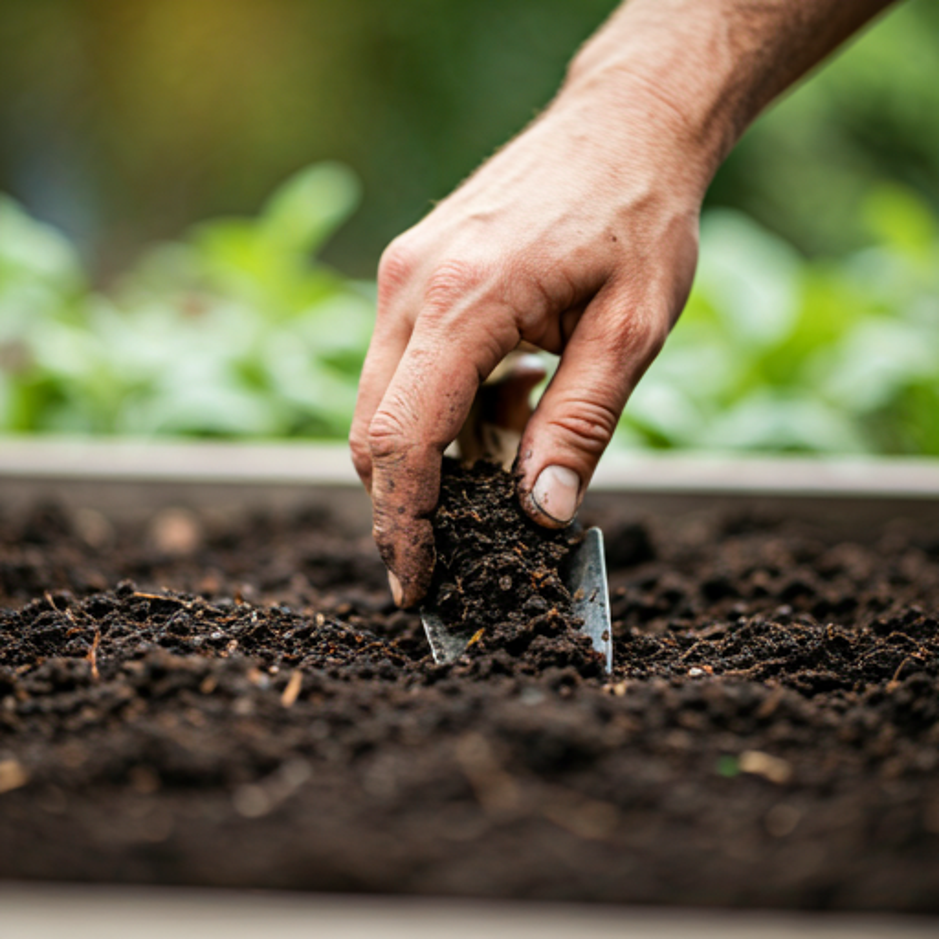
I'd like the distance from the camera to the trowel blade. Report lengths in inches. Number only. 19.0
